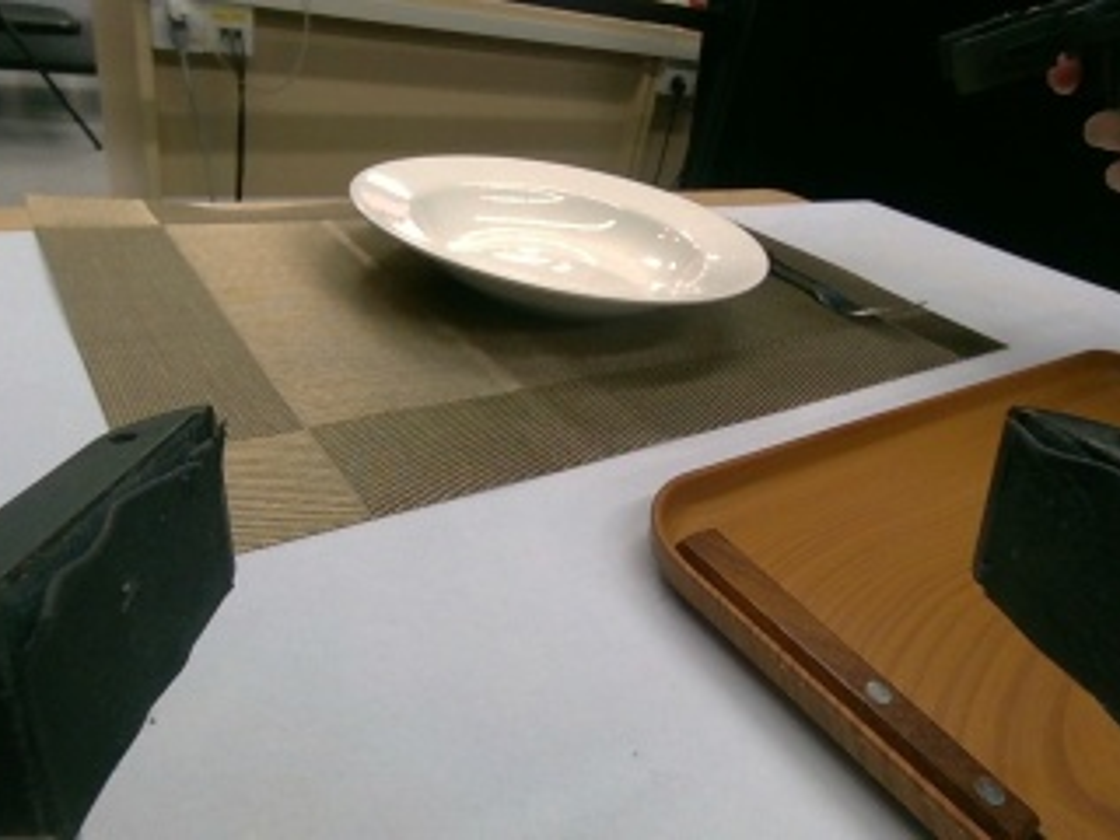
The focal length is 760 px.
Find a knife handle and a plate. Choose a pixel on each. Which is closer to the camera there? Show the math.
Knife handle: at (764, 603), depth ≈ 19.6 cm
Plate: at (568, 239), depth ≈ 44.4 cm
Comparison: 19.6 < 44.4
Answer: knife handle
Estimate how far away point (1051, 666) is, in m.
0.209
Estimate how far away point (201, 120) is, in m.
1.408
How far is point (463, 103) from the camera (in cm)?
170.2
